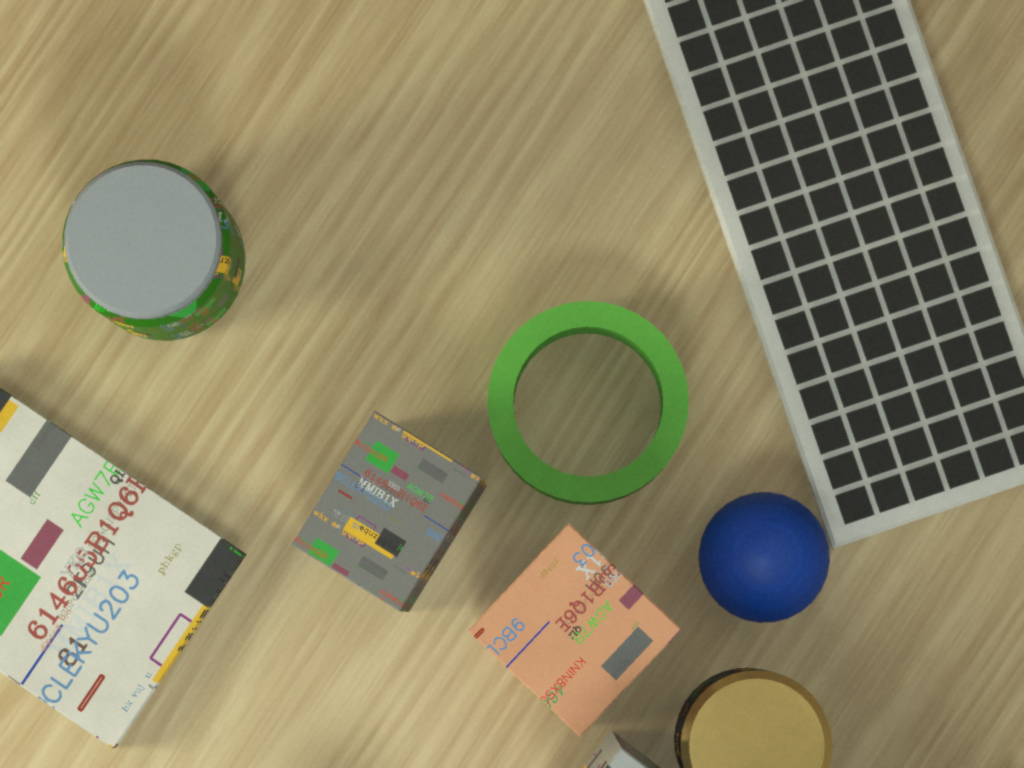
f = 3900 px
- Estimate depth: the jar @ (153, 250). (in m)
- 1.91 m.
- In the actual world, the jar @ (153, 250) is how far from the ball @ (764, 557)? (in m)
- 0.34 m.
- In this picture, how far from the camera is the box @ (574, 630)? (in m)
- 1.81 m.
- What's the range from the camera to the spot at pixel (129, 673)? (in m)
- 2.00 m.
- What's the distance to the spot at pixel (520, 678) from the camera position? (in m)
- 1.81 m.
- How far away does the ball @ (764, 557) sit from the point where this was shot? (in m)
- 1.95 m.
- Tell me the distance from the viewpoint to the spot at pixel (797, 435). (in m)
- 2.01 m.
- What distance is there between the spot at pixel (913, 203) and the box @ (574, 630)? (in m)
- 0.34 m.
